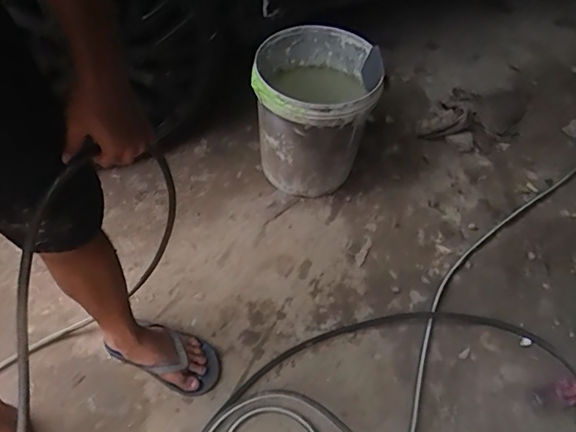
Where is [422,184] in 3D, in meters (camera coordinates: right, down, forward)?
(0.399, -0.094, 1.483)

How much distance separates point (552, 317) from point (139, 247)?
1.056m

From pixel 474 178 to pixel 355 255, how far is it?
469 mm

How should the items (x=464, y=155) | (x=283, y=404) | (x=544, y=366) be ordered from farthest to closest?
1. (x=464, y=155)
2. (x=544, y=366)
3. (x=283, y=404)

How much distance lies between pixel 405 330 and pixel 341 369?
0.186 m

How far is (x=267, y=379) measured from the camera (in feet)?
3.631

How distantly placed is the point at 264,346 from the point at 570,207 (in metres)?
0.958

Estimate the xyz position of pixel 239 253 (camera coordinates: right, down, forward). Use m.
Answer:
(-0.130, 0.100, 1.298)

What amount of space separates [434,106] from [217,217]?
88.1 cm

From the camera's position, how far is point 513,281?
4.197 ft

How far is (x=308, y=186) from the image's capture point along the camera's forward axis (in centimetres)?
139.4

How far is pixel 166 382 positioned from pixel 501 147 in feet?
4.064

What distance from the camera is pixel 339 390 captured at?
3.668ft

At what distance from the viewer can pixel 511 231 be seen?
4.594 feet

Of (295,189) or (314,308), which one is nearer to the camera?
(314,308)

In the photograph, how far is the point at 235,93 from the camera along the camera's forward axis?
4.502 feet

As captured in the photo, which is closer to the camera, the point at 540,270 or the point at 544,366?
the point at 544,366

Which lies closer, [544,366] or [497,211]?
[544,366]

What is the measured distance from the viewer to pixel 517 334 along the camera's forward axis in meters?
1.176

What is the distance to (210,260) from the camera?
4.212 feet

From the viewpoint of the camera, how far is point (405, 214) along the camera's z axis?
1413mm

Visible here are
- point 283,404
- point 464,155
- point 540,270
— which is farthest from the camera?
point 464,155

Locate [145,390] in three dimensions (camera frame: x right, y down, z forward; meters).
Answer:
(-0.327, 0.399, 1.086)
